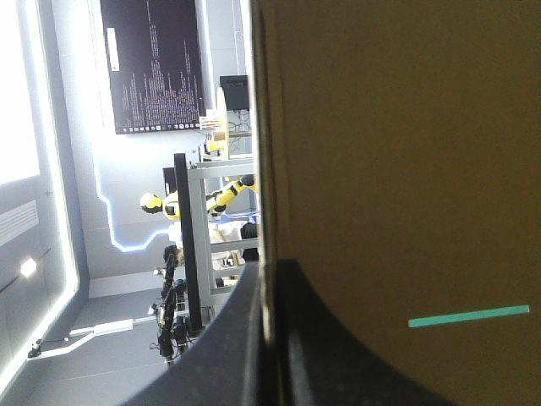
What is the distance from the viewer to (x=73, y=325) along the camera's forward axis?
4.626 meters

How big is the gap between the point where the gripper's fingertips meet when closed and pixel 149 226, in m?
5.174

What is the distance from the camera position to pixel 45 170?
4483mm

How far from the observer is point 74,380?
3650 millimetres

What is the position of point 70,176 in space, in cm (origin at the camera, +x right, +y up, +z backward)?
(-225.4, 6.8, -483.0)

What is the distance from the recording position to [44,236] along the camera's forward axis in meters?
4.374

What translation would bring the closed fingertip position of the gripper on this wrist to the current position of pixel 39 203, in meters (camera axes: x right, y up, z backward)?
(-2.348, -0.187, -4.228)

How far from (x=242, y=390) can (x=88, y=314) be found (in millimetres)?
5336

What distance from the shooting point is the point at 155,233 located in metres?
5.088

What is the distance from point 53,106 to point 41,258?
5.275 feet

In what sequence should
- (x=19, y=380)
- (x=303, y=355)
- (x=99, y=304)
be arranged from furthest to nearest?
(x=99, y=304) → (x=19, y=380) → (x=303, y=355)

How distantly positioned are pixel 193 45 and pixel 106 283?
3.019m

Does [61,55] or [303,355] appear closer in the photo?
[303,355]

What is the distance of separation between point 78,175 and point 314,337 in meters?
5.306

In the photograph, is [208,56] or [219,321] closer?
[219,321]

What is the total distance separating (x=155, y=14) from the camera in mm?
4690

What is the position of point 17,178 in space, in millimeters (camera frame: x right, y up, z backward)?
(-2408, 32, -4073)

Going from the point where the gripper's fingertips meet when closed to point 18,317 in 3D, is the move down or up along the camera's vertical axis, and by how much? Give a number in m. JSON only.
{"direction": "down", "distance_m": 1.212}

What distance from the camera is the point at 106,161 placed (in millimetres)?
4912

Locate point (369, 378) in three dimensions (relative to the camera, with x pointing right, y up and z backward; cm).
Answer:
(1.6, -3.0, -6.4)

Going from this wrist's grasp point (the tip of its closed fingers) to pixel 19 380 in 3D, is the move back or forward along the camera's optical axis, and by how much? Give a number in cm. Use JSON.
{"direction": "forward", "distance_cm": 352.5}

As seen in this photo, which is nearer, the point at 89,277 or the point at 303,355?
the point at 303,355

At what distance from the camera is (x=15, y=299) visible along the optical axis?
3.864m

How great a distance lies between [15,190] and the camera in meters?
4.030

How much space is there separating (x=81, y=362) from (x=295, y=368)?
443.9 centimetres

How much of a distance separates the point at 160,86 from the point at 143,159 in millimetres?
873

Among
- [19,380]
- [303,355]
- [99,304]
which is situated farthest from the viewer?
[99,304]
